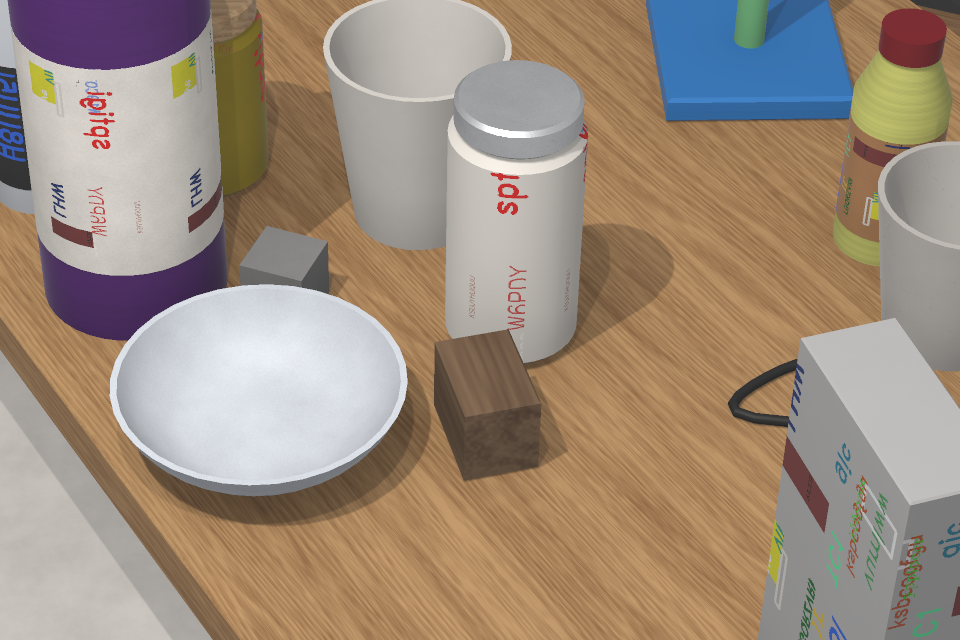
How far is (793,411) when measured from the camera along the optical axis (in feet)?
2.96

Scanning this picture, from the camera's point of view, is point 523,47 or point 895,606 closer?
point 895,606

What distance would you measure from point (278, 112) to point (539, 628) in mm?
382

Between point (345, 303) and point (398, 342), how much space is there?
43mm

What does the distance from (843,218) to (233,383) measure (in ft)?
1.02

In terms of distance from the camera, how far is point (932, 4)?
265.8 cm

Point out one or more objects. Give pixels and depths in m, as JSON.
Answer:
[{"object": "jar", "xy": [515, 205], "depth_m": 1.065}, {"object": "bowl", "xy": [258, 388], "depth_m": 1.113}]

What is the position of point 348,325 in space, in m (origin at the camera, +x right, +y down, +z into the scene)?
(-0.060, 0.003, 1.114)

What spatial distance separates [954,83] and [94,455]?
51.7cm

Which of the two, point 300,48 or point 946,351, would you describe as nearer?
point 946,351

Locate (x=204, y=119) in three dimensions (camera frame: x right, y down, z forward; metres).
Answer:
(-0.124, -0.090, 1.090)

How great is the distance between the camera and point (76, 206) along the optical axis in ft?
3.59

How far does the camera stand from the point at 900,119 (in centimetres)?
113.7

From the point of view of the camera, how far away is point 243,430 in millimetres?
1092

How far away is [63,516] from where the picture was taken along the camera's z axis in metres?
2.22

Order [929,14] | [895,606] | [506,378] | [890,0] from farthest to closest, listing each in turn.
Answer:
[890,0] → [929,14] → [506,378] → [895,606]

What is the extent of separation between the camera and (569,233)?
109.0cm

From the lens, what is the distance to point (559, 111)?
1056 millimetres
